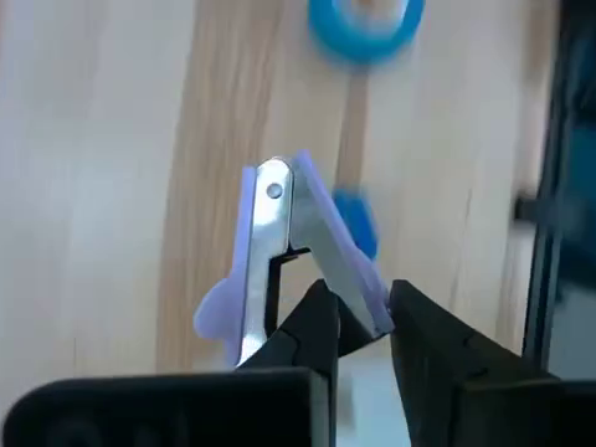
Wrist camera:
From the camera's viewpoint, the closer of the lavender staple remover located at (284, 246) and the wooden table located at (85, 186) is the lavender staple remover.
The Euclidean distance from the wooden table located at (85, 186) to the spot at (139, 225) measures 0.033 m.
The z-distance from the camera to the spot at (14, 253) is 0.209 m.
